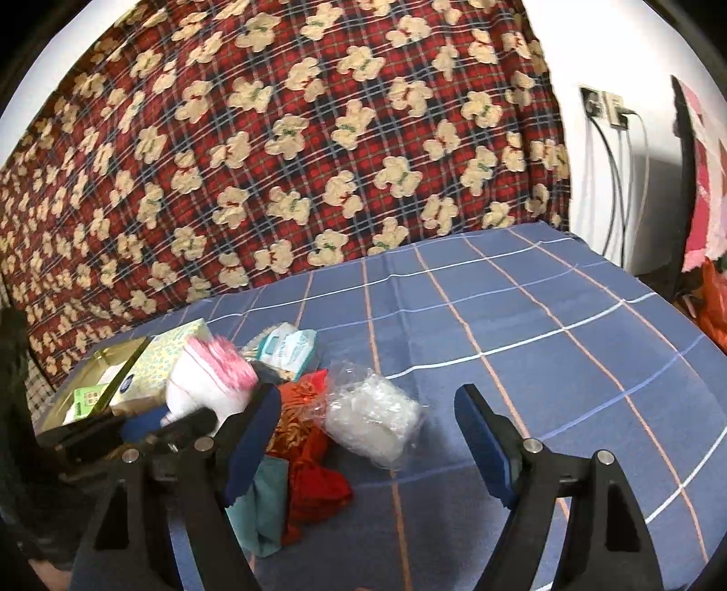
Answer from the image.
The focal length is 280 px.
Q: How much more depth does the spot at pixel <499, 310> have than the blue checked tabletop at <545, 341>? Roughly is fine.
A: 2 in
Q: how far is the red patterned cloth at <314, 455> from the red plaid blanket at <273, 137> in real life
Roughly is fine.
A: 17 in
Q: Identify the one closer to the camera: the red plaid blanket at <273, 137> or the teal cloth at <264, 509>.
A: the teal cloth
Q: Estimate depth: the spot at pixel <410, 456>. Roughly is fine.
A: 6 in
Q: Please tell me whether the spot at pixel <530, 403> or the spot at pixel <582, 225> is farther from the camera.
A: the spot at pixel <582, 225>
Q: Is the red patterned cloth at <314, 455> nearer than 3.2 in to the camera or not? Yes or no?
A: no
